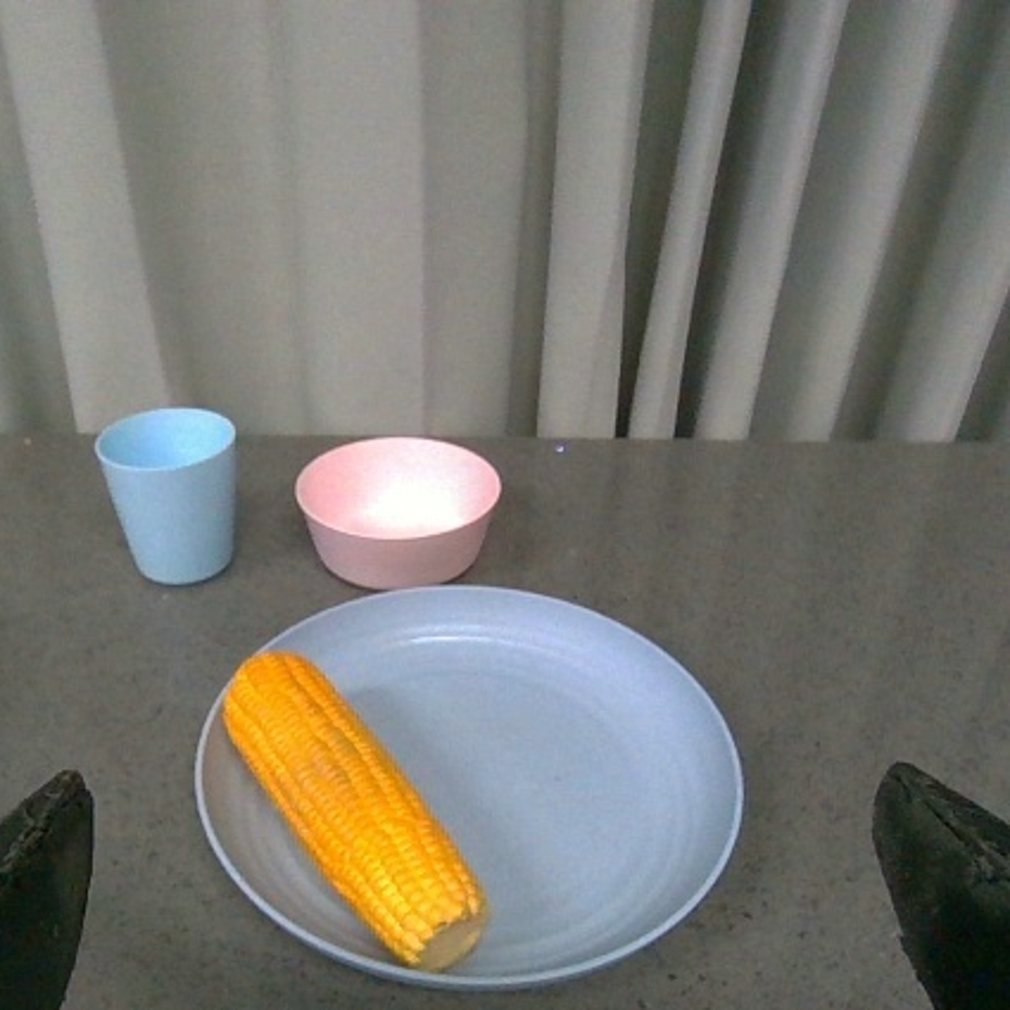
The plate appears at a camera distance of 16.7 inches.
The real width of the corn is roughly 1.8 inches.
